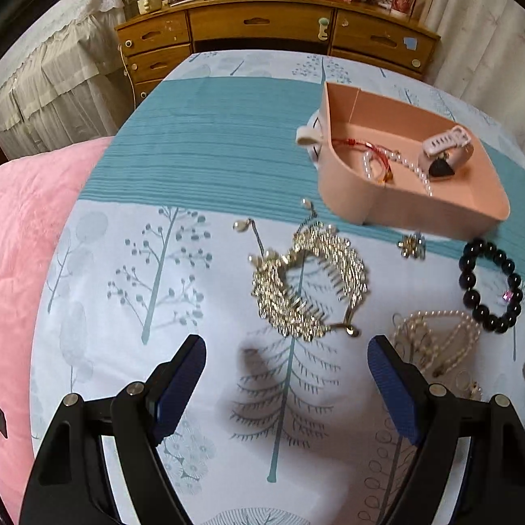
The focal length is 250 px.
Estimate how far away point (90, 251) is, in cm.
16.5
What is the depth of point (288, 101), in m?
0.232
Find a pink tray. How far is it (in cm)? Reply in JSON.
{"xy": [450, 217], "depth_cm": 15.3}
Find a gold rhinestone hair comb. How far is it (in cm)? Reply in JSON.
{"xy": [288, 312], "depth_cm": 15.5}
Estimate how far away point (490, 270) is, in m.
0.173
